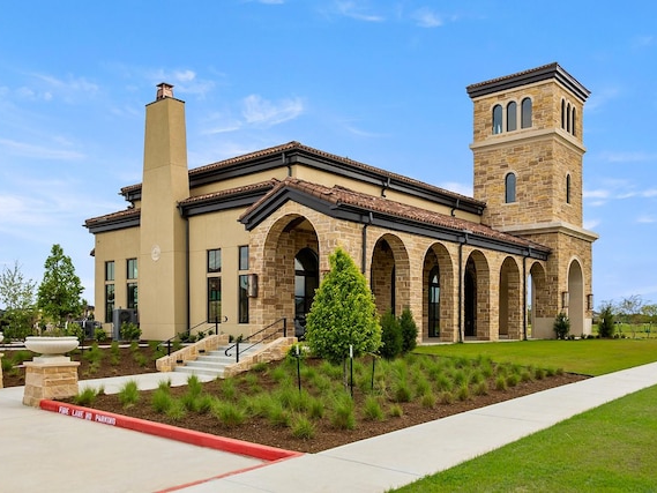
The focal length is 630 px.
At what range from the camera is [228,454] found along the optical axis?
28.1ft

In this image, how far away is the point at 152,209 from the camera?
87.6ft

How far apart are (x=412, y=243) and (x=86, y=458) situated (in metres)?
15.6

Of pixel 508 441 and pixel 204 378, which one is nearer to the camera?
pixel 508 441

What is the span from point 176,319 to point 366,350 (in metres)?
12.7

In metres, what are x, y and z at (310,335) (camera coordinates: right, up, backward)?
(-0.43, -2.06, -14.52)

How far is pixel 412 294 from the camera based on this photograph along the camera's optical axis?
72.5 feet

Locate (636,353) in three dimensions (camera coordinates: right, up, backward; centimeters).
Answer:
(1115, -388, -2249)

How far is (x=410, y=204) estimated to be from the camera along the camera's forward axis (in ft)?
92.2

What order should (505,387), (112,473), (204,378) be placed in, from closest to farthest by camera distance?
(112,473) < (505,387) < (204,378)

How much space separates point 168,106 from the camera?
2596 cm

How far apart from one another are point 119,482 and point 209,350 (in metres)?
13.3

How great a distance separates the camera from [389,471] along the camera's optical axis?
7234 mm

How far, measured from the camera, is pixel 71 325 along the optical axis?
1533 cm

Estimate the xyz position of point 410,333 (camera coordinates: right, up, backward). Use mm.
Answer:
(2530, -2672, -19284)

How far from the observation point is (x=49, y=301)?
21429 millimetres

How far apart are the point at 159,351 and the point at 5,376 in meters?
5.18

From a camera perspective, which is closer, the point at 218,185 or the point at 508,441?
the point at 508,441

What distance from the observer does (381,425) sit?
10092 millimetres

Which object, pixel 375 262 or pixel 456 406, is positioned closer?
pixel 456 406

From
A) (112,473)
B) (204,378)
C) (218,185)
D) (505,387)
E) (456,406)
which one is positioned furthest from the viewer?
(218,185)

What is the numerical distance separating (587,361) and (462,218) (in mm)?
13918

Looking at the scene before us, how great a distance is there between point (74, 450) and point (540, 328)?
93.3ft
